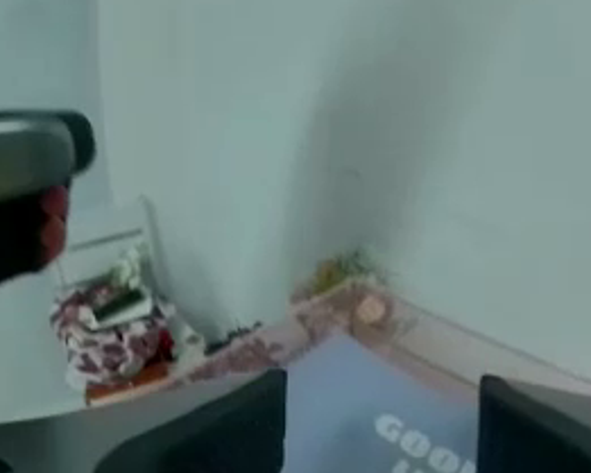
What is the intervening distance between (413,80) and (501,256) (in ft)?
0.875

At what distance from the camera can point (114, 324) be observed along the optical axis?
97.9cm

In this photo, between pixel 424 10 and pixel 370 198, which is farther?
pixel 370 198

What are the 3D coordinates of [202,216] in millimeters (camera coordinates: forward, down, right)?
(962, -55, -258)

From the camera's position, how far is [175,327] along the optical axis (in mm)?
1099

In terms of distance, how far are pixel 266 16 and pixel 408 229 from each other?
0.479m

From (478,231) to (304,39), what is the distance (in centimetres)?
42.8

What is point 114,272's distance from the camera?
1115mm

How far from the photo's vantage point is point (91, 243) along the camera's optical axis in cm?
112.6

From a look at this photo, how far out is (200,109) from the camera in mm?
839

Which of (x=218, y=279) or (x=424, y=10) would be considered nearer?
(x=424, y=10)

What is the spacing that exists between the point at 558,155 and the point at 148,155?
1.150m

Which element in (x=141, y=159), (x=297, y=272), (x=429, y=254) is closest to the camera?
(x=429, y=254)

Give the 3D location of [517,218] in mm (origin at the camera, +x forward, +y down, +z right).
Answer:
(353, -19, 264)

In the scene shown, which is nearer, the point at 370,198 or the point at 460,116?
the point at 460,116

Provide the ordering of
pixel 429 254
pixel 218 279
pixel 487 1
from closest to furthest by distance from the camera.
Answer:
pixel 487 1, pixel 429 254, pixel 218 279

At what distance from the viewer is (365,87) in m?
0.481

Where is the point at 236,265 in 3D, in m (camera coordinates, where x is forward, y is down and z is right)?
(0.913, 0.077, -0.155)

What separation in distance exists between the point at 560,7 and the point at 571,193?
0.680ft

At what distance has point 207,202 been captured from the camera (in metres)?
0.918

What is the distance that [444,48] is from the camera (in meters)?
0.367

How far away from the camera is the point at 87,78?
3.295 ft

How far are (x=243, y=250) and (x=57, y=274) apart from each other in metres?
0.713
